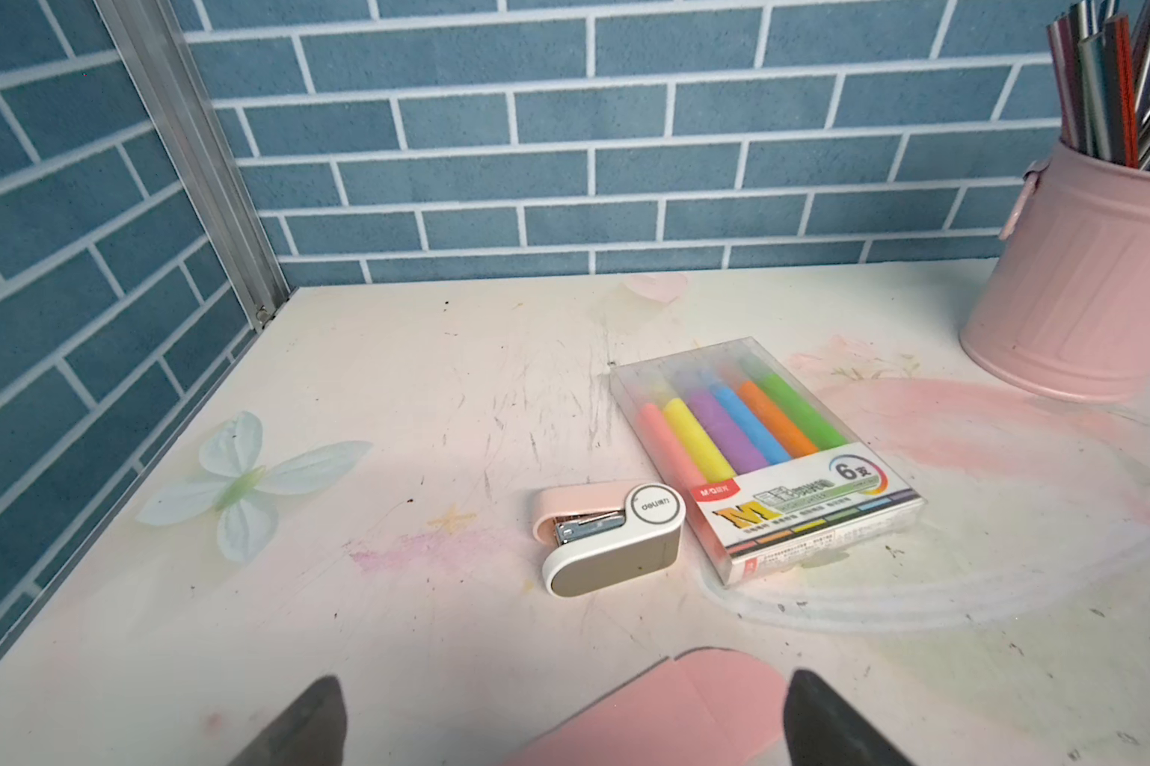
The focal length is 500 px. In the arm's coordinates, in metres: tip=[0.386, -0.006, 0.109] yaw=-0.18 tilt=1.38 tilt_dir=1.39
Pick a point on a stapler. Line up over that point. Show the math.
Stapler: pixel (608, 544)
Going straight down, the gripper lands: below the image
Gap right in the image ≈ 0.019 m
Gap up in the image ≈ 0.089 m
Image right, in the arm's axes = (cos(yaw), sin(yaw)) = (cos(-0.18), sin(-0.18)) = (0.984, -0.179)
Image up, in the arm's axes = (-sin(yaw), cos(yaw)) = (0.179, 0.984)
Move = gap right × image right + gap up × image up = 0.019 × (0.984, -0.179) + 0.089 × (0.179, 0.984) = (0.035, 0.084) m
Goal = tip + move = (0.386, -0.006) + (0.035, 0.084) = (0.421, 0.078) m
Length of the move = √(0.035² + 0.084²) = 0.091 m
Lined up to begin with (within 0.02 m)? 0.091 ≥ 0.02, so no
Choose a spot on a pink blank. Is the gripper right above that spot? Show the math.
Pink blank: pixel (638, 746)
Going straight down, the gripper lands: below the image
Gap right in the image ≈ 0.025 m
Gap up in the image ≈ 0.028 m
Image right, in the arm's axes = (cos(yaw), sin(yaw)) = (cos(-0.18), sin(-0.18)) = (0.984, -0.179)
Image up, in the arm's axes = (-sin(yaw), cos(yaw)) = (0.179, 0.984)
Move = gap right × image right + gap up × image up = 0.025 × (0.984, -0.179) + 0.028 × (0.179, 0.984) = (0.030, 0.023) m
Goal = tip + move = (0.386, -0.006) + (0.030, 0.023) = (0.416, 0.017) m
Length of the move = √(0.030² + 0.023²) = 0.038 m
Lined up (within 0.02 m)? 0.038 ≥ 0.02, so no
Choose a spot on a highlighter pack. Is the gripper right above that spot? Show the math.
Highlighter pack: pixel (817, 514)
Going straight down, the gripper lands: below the image
Gap right in the image ≈ 0.114 m
Gap up in the image ≈ 0.104 m
Image right, in the arm's axes = (cos(yaw), sin(yaw)) = (cos(-0.18), sin(-0.18)) = (0.984, -0.179)
Image up, in the arm's axes = (-sin(yaw), cos(yaw)) = (0.179, 0.984)
Move = gap right × image right + gap up × image up = 0.114 × (0.984, -0.179) + 0.104 × (0.179, 0.984) = (0.131, 0.082) m
Goal = tip + move = (0.386, -0.006) + (0.131, 0.082) = (0.517, 0.076) m
Length of the move = √(0.131² + 0.082²) = 0.155 m
Lined up (within 0.02 m)? 0.155 ≥ 0.02, so no
